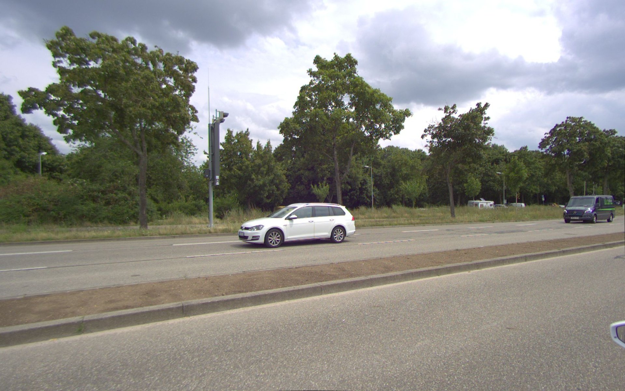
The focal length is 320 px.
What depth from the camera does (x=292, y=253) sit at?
28.5 ft

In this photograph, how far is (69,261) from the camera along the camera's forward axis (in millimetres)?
7664

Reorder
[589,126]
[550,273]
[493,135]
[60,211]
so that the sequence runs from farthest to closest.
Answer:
1. [589,126]
2. [493,135]
3. [60,211]
4. [550,273]

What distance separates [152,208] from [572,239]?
73.8 feet

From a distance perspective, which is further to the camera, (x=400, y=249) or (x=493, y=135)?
(x=493, y=135)

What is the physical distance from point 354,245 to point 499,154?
75.7 meters

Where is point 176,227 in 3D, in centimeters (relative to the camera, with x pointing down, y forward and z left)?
(139, 1551, 670)

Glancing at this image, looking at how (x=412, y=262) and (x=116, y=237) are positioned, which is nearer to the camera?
(x=412, y=262)

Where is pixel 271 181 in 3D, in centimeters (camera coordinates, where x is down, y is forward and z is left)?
(-211, 4184, 570)

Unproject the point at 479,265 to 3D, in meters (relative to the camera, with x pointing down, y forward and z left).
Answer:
(1.44, 7.10, -3.65)

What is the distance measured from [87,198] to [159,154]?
575 centimetres

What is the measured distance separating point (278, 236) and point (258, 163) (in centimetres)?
2667

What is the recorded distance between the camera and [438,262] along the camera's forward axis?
6.55 meters

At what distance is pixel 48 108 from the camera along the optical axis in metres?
14.2

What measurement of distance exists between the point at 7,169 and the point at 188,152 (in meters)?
18.0

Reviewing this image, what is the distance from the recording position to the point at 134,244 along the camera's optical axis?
1138 cm

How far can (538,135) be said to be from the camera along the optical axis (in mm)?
43122

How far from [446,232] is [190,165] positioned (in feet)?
61.8

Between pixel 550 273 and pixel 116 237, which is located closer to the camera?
pixel 550 273

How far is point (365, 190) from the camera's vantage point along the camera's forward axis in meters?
47.7

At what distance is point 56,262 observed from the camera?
302 inches

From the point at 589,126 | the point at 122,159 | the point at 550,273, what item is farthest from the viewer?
the point at 589,126

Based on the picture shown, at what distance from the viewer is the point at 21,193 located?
717 inches
